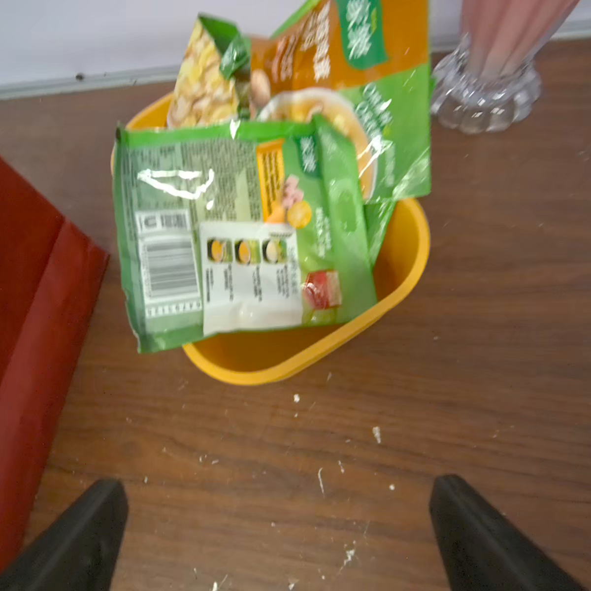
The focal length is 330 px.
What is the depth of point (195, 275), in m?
0.197
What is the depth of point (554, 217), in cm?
26.2
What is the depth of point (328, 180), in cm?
21.7
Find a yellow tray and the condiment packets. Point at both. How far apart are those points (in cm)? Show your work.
Yellow tray: pixel (409, 245), depth ≈ 21.5 cm
Condiment packets: pixel (240, 229), depth ≈ 20.7 cm
Difference across the image ≈ 10.9 cm
Depth difference = 21.5 - 20.7 = 0.8 cm
Total distance = sqrt(difference across the image^2 + depth difference^2) = sqrt(10.9^2 + 0.8^2) = 10.9 cm
